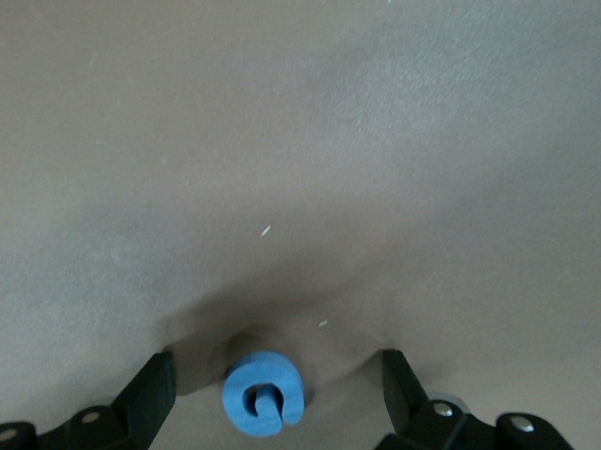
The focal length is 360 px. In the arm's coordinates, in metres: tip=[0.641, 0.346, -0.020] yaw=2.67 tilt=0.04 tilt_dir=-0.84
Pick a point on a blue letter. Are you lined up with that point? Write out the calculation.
Blue letter: at (264, 397)
Where the gripper would land: (278, 358)
Offset right in the image ≈ -0.003 m
Offset up in the image ≈ -0.003 m
Image right, in the arm's axes = (cos(yaw), sin(yaw)) = (cos(2.67), sin(2.67)) = (-0.891, 0.454)
Image up, in the arm's axes = (-sin(yaw), cos(yaw)) = (-0.454, -0.891)
Move = offset right × image right + offset up × image up = -0.003 × (-0.891, 0.454) + (-0.003) × (-0.454, -0.891) = (0.004, 0.001) m
Target = tip + move = (0.641, 0.346) + (0.004, 0.001) = (0.645, 0.347) m
Distance to move = √(0.004² + 0.001²) = 0.004 m
Lined up (within 0.02 m)? 0.004 < 0.02, so yes
